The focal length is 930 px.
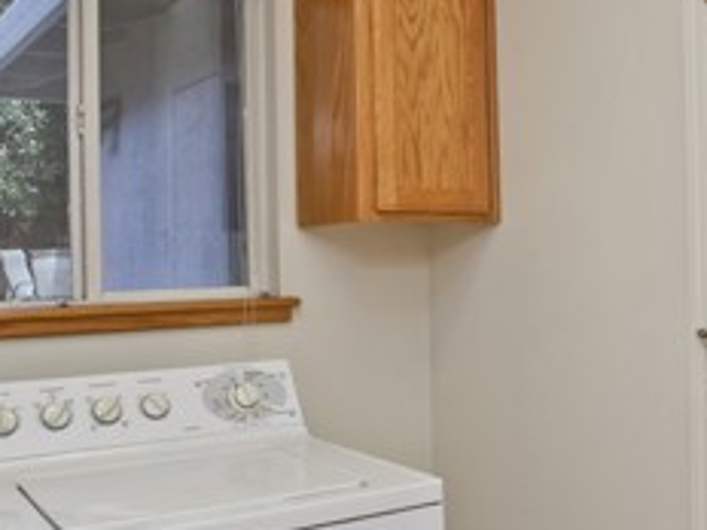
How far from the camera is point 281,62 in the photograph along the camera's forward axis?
2462 millimetres

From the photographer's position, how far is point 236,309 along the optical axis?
92.9 inches

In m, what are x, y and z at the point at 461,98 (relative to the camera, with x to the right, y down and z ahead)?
(0.28, -0.42, 2.34)

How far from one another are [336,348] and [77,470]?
0.85 meters

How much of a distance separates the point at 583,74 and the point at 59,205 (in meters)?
1.26

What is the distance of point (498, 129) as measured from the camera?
2.39 m

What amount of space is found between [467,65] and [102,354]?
1.13 m

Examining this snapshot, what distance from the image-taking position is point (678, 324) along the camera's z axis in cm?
191

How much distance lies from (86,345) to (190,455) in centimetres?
41

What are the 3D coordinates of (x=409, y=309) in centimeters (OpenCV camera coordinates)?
(17, 13, 266)

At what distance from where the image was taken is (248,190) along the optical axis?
2500mm

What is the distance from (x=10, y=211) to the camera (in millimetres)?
2207

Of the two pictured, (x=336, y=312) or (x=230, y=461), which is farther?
(x=336, y=312)

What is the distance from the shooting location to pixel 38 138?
2.23 meters

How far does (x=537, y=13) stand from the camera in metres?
2.25

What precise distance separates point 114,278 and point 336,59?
76 centimetres

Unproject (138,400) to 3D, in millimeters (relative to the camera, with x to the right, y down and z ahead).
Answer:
(-447, 286, 2021)

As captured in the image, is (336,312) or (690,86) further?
(336,312)

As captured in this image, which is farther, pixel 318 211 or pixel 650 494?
pixel 318 211

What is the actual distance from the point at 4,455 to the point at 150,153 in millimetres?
845

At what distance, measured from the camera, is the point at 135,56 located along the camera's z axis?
2364 millimetres
